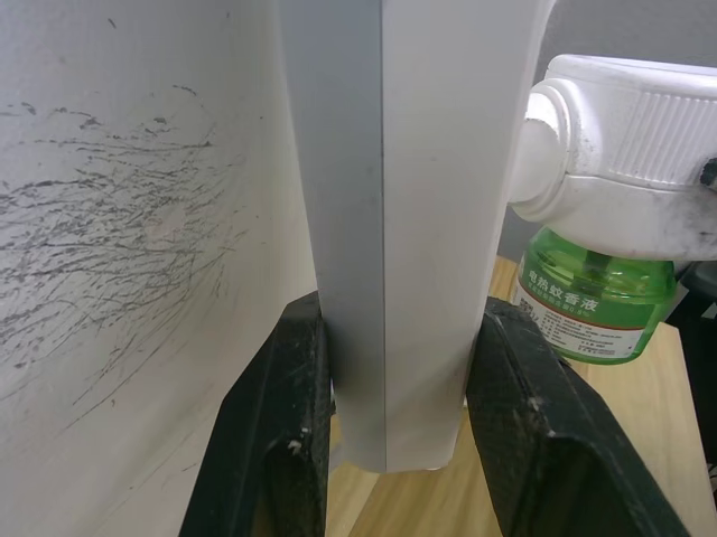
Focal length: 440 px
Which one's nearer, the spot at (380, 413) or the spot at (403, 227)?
the spot at (403, 227)
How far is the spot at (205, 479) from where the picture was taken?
5.7 centimeters
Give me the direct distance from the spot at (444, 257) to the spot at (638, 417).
42.6 centimeters
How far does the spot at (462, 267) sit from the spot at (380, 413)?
3.7 centimeters
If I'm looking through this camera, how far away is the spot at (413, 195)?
6.3 centimeters
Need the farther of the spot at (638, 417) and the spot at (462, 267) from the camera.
the spot at (638, 417)
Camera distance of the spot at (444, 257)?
6.8 centimeters
